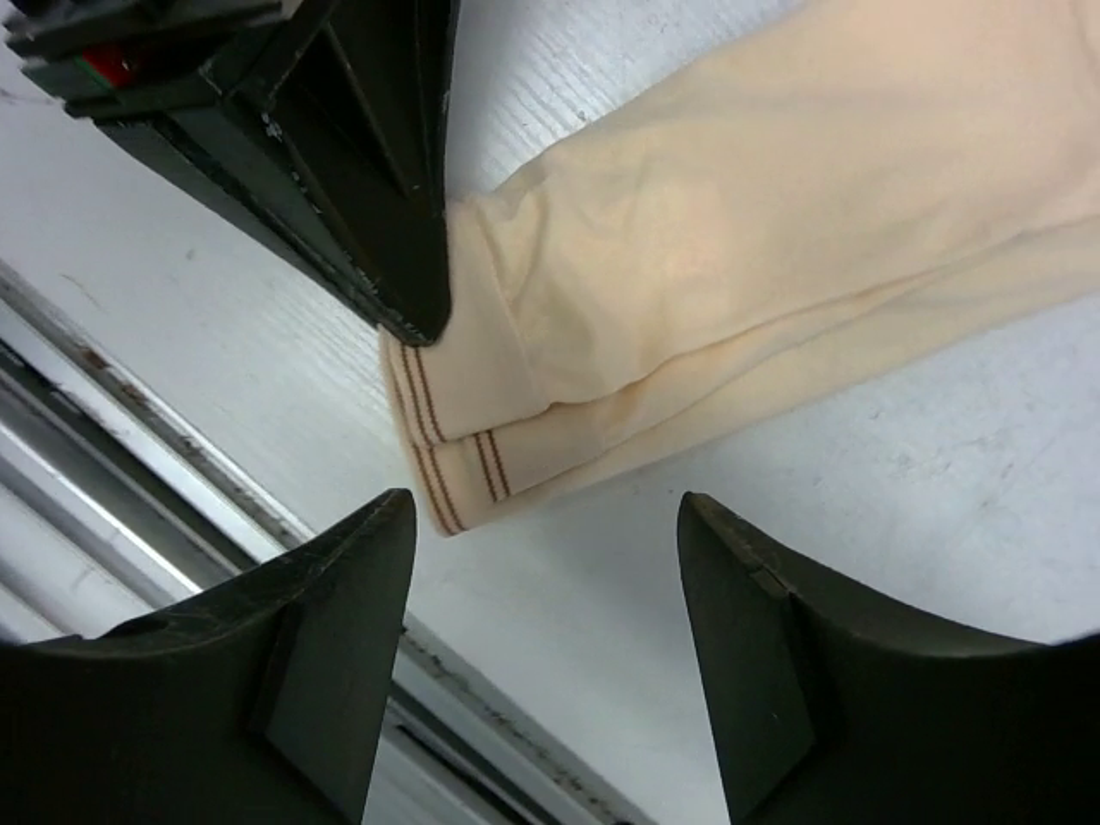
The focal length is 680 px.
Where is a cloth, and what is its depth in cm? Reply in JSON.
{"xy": [861, 184], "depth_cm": 18.0}
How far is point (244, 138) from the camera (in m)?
0.111
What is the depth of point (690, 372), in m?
0.190
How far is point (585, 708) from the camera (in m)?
0.224
